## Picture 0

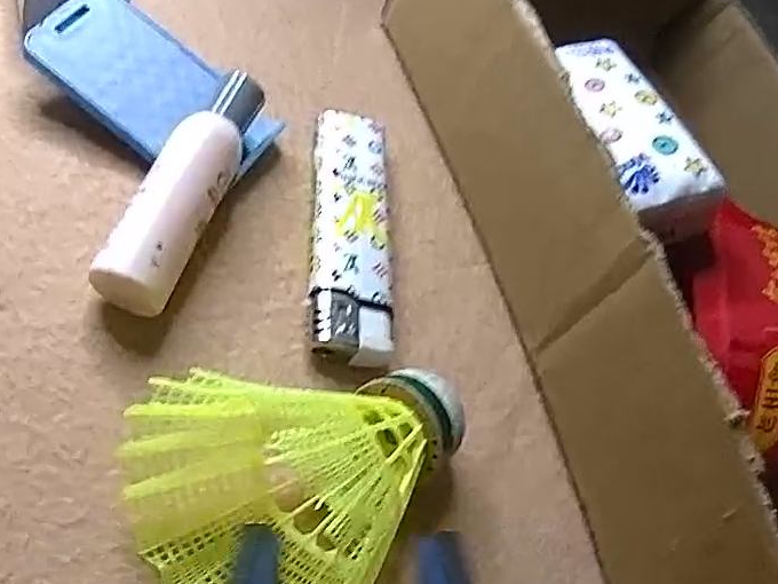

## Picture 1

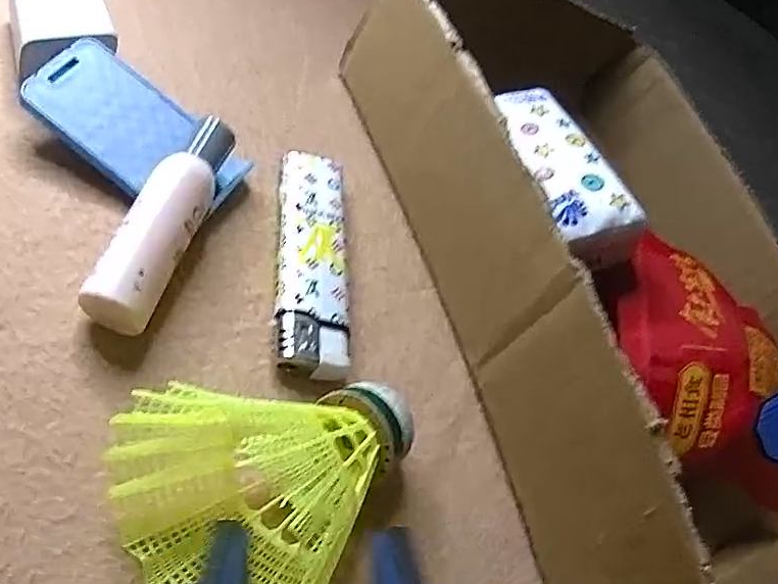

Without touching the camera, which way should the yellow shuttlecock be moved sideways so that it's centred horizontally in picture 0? right
